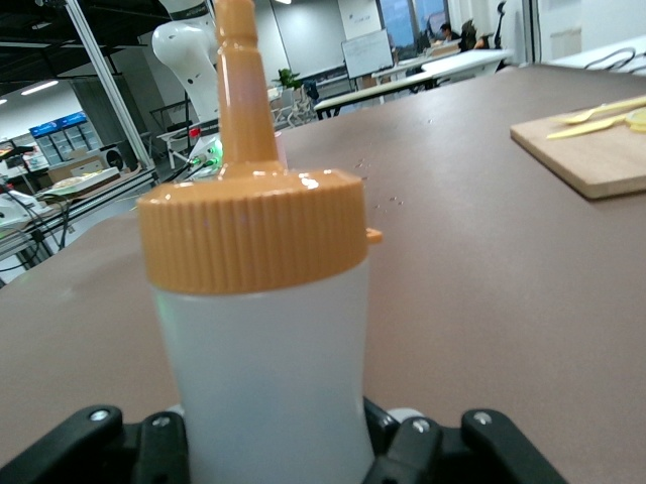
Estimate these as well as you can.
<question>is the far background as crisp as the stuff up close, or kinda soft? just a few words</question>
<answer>a bit soft and grainy</answer>
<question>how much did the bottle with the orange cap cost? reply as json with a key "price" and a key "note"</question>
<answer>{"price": null, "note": "can't tell the price from the photo"}</answer>
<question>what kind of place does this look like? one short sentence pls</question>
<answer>it looks like a robotics lab or workshop with desks and a whiteboard in the back.</answer>
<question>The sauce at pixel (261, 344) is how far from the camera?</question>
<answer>97 millimetres</answer>
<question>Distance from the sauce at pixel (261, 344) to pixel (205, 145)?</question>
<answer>1123 millimetres</answer>
